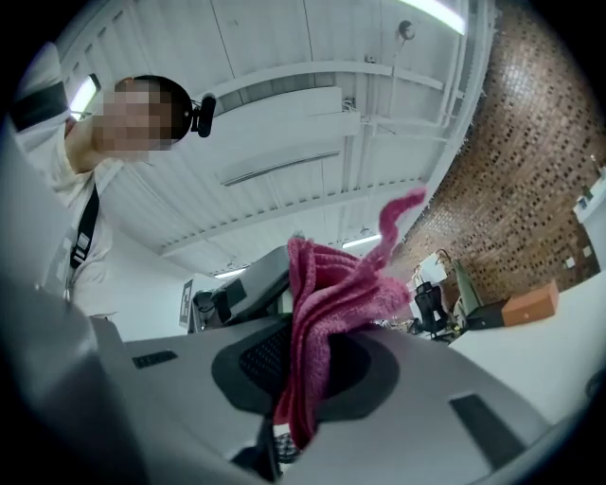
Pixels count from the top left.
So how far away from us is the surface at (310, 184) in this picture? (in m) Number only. 2.077
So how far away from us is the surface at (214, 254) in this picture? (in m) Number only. 3.063
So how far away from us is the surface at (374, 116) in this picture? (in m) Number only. 1.170
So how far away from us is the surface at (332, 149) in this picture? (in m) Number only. 1.385
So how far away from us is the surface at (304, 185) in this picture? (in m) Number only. 2.065
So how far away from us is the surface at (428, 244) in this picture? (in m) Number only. 2.499
